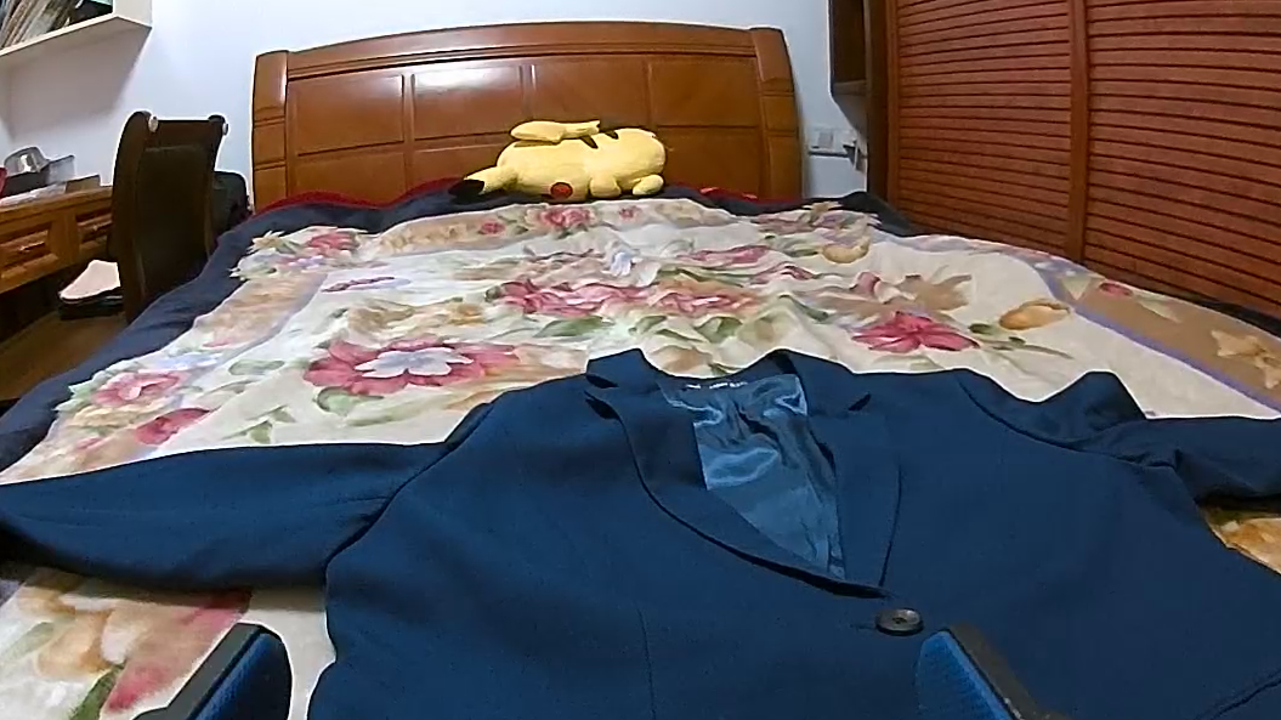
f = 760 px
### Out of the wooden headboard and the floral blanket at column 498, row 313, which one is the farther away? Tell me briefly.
The wooden headboard is more distant.

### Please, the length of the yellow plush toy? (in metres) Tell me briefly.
It's about 0.366 metres long.

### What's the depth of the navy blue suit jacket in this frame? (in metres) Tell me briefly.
Roughly 0.238 metres from the viewpoint.

